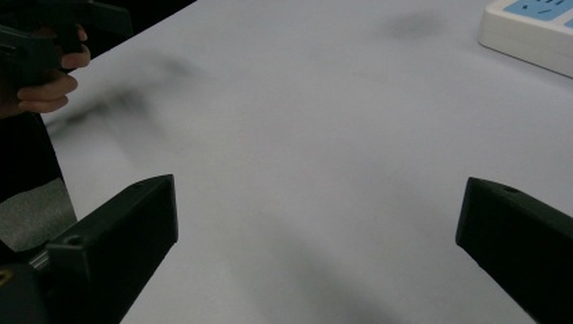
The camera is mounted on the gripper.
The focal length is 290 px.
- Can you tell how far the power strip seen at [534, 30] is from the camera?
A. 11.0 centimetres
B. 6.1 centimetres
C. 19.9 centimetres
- C
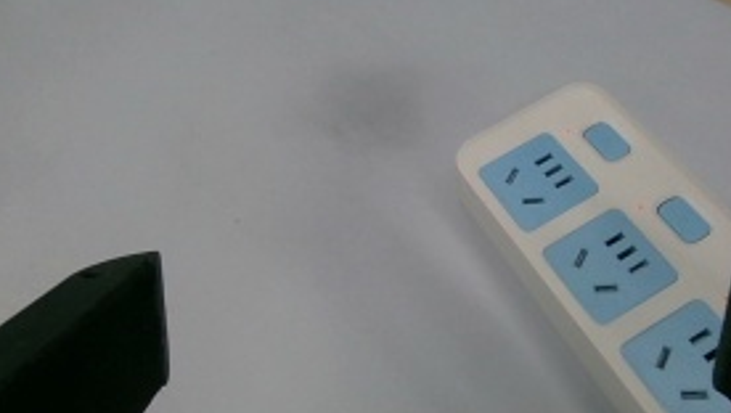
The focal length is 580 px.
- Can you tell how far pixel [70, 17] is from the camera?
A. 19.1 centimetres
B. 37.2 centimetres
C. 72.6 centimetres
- B
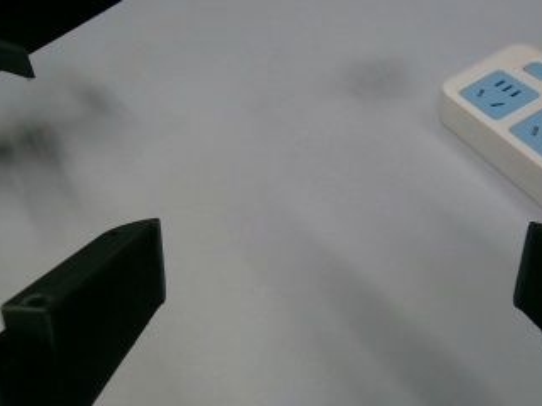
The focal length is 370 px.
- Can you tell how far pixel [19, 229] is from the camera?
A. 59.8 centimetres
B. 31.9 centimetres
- B
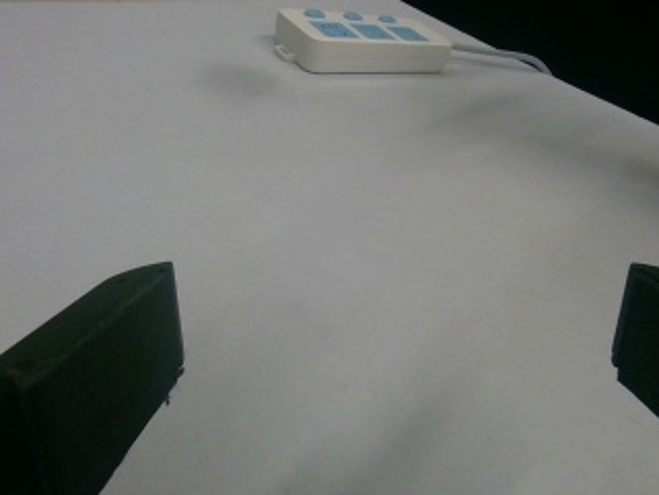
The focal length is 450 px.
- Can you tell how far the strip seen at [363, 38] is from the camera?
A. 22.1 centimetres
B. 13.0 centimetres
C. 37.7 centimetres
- C
